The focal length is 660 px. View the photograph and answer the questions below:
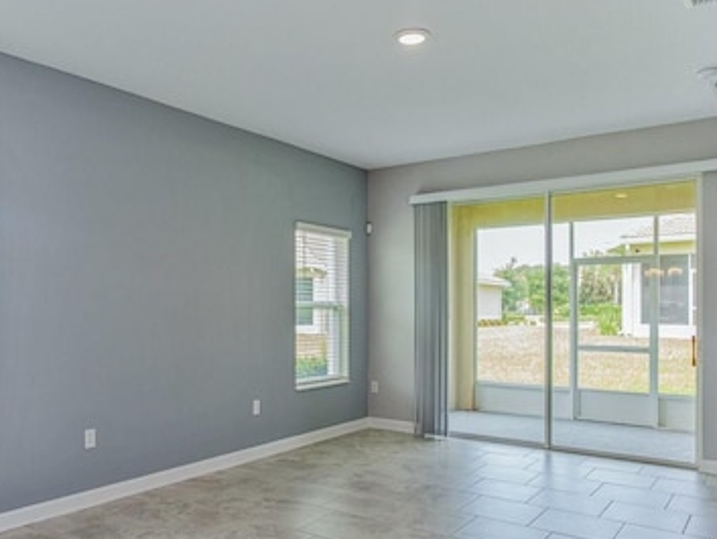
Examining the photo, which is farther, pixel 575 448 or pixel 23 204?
pixel 575 448

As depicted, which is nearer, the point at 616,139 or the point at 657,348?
the point at 616,139

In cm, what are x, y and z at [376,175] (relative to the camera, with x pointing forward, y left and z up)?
(703, -17, 96)

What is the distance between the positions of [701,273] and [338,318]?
308cm

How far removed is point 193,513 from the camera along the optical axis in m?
3.88

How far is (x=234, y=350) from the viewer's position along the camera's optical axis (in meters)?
5.26

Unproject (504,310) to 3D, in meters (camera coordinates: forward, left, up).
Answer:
(7.59, -1.59, -0.47)

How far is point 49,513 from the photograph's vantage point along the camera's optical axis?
146 inches

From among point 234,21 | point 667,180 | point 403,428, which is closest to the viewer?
point 234,21

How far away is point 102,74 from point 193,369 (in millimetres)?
2156

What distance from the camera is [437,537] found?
3630mm

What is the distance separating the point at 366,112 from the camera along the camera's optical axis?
504 centimetres

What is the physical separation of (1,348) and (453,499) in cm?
298

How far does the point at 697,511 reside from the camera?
14.1 ft

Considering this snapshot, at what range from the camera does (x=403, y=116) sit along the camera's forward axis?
5.16 metres

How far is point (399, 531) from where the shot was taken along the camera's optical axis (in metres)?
3.71

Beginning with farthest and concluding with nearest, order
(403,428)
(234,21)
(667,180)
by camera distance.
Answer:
1. (403,428)
2. (667,180)
3. (234,21)

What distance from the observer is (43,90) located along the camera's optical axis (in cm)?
386

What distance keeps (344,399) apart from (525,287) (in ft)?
7.59

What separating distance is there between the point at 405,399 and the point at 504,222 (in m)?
2.36

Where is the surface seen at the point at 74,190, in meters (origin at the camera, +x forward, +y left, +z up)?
(4.00, 1.78, 0.50)

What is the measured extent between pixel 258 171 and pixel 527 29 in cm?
263

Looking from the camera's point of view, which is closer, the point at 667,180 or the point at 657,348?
the point at 667,180
